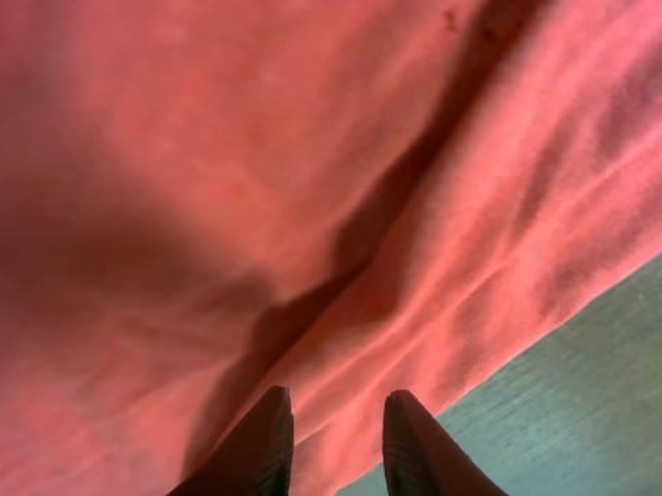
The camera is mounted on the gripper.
### Looking at this photo, is point <454, 422> or point <259, 360> farther from where the picture was taken?
A) point <259, 360>
B) point <454, 422>
B

### the depth at point <113, 101>?
A) 3.9in
B) 2.2in
C) 6.9in
D) 1.3in
A

### Of point <182, 273> and point <188, 95>, which one is farther from the camera?
A) point <182, 273>
B) point <188, 95>
A

### Checking: how far is point <259, 360> from point <584, 456>?
A) 3.5in
B) 5.8in
B

